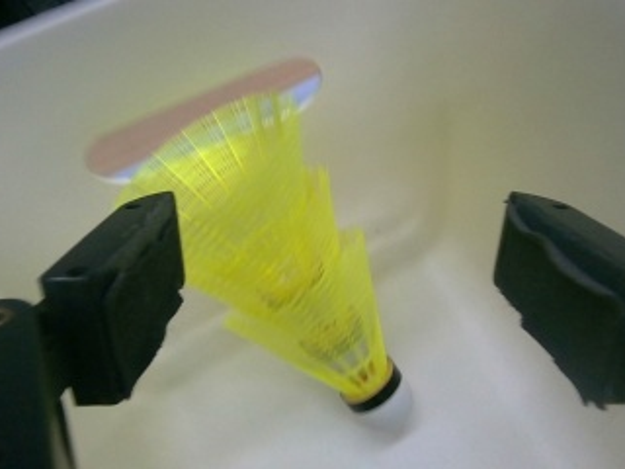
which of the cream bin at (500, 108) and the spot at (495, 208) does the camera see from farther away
spot at (495, 208)
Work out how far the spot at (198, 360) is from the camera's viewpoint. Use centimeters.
20.4
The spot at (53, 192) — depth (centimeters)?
13.4
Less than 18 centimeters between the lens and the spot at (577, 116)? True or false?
True.
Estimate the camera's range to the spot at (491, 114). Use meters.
0.141
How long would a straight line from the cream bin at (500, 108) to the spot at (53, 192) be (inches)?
5.7
